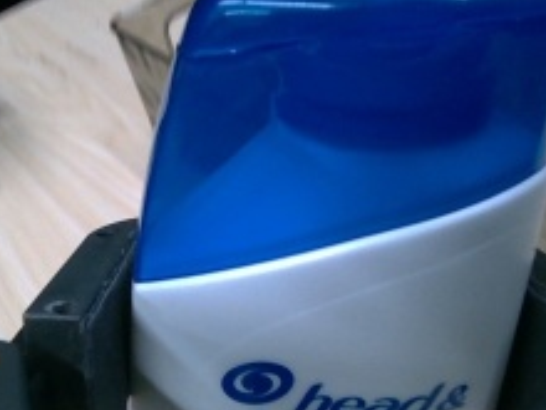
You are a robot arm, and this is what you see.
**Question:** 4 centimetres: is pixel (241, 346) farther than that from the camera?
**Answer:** yes

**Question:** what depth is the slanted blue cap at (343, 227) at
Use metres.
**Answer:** 0.067

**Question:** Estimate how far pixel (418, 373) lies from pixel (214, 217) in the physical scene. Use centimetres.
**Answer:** 3.4

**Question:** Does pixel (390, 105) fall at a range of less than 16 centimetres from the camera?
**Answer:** yes

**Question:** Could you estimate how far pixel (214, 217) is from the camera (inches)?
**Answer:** 2.7

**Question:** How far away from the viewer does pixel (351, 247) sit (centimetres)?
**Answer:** 6.7

